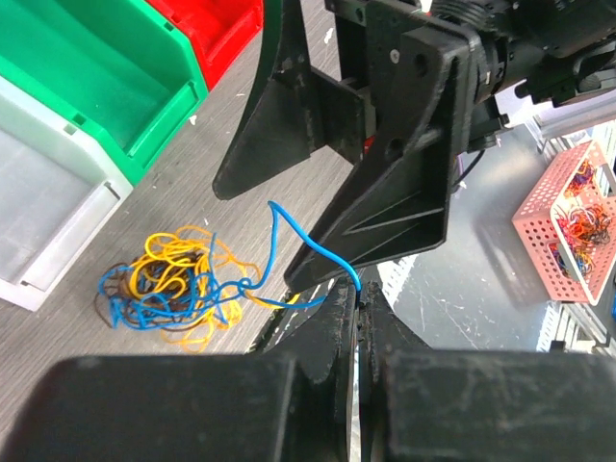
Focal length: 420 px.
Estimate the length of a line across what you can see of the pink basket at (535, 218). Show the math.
Physical size ≈ 24.7 cm
Opposite edges: (548, 168), (605, 283)
Size in the image = √((605 - 548)² + (283 - 168)²) = 128 px
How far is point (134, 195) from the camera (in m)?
0.38
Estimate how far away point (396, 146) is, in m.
0.17
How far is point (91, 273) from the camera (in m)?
0.36
